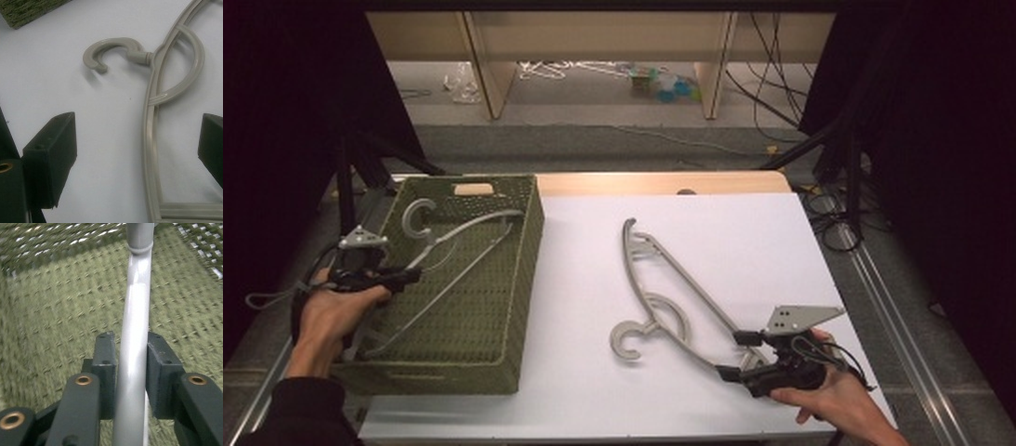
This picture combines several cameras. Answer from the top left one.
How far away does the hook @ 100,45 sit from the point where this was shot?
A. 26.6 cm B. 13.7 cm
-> A
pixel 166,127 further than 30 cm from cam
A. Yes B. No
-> B
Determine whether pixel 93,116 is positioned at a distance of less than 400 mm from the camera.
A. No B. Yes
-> B
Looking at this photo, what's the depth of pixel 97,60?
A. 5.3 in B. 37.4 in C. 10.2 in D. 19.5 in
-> C
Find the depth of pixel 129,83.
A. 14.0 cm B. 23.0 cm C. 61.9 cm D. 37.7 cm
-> B
